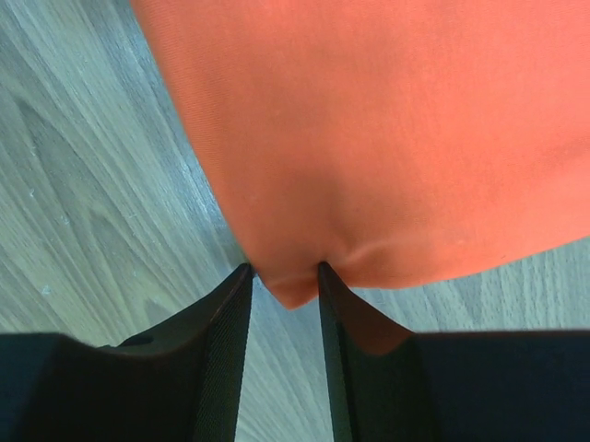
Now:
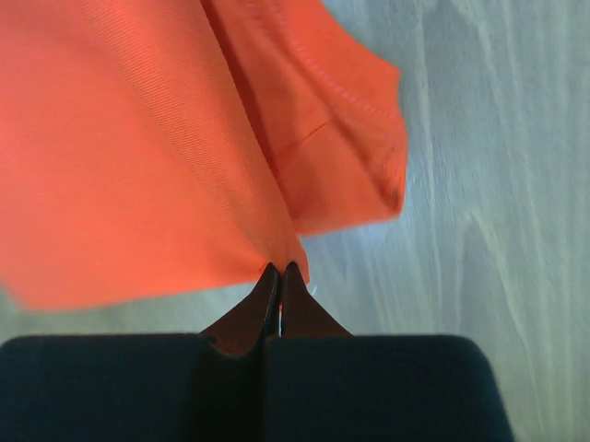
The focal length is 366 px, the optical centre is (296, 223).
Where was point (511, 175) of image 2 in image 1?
out of view
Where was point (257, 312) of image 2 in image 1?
on the gripper
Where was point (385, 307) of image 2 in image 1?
out of view
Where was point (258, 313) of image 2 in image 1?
on the gripper
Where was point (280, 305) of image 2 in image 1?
on the gripper
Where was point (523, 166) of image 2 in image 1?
out of view
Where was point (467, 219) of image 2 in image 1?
out of view
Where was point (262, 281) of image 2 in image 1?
on the gripper
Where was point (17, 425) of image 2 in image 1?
on the gripper
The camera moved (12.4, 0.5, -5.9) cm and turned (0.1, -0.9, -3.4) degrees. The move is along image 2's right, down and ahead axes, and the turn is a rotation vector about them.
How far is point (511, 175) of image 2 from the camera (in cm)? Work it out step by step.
Match in image 1: out of view, so can't triangulate
Depth ≈ 18.1 cm
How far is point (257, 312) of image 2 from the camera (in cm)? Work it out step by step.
Match in image 1: it moves with the camera, so can't triangulate
Depth ≈ 9.4 cm
